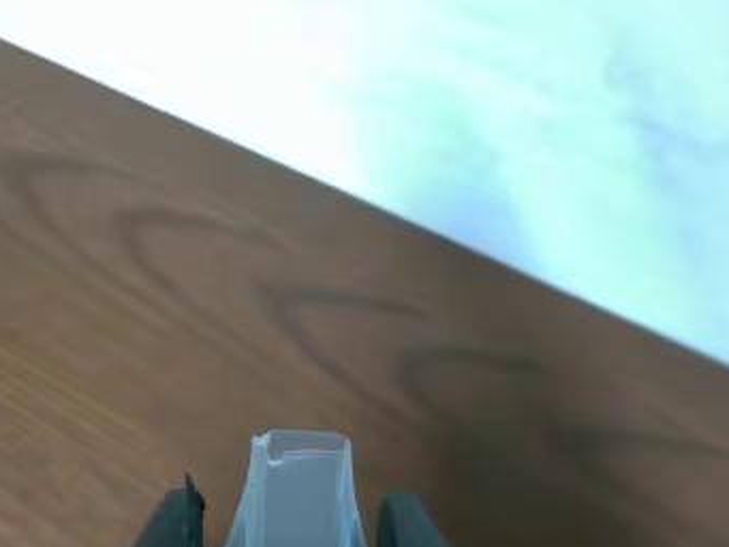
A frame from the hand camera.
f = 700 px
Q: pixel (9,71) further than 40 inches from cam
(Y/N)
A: N
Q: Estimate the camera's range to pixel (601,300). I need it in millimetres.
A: 478
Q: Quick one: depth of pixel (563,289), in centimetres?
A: 48.5
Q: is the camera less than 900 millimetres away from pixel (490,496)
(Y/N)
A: Y
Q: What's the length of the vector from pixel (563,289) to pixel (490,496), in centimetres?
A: 15.9
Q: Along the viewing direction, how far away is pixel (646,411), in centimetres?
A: 44.8
